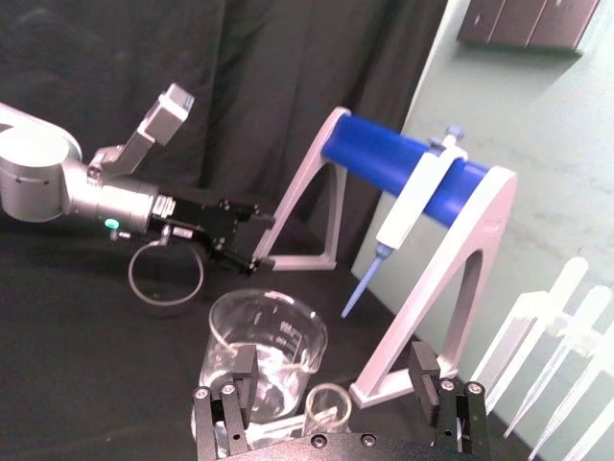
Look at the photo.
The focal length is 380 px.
> please estimate depth for the surface at (369,424)
In inches, please. Roughly is fine. Leave out the unit.
16
> Is the camera more than 10 inches away from the surface at (87,370)?
Yes.
> Please report the distance between the lens and the surface at (454,258). In inches, please. Roughly is fine. Leave out the unit.
14
> Does the surface at (70,92) appear closer to the camera than the surface at (398,109) in this picture?
Yes.
> Am I right that the surface at (203,29) is closer to the camera than the surface at (32,197), or not?
No.
